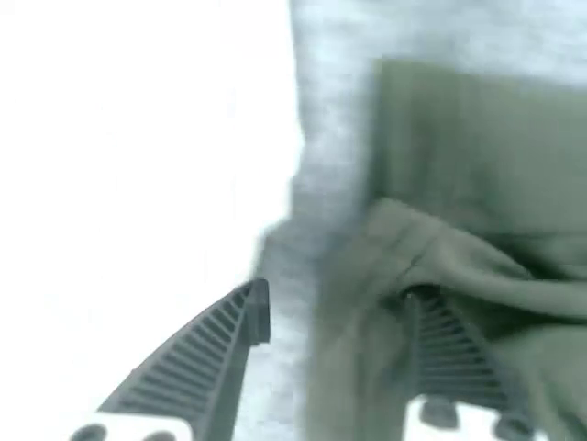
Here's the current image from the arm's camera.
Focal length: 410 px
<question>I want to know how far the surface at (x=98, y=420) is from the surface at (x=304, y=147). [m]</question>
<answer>0.093m</answer>
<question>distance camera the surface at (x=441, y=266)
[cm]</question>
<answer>12.2cm</answer>
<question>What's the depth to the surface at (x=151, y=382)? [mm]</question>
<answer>86mm</answer>
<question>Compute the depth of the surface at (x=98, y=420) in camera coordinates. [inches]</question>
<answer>2.9in</answer>
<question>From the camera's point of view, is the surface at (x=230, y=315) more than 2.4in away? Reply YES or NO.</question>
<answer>YES</answer>
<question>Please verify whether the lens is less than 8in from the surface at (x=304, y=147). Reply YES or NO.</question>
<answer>YES</answer>
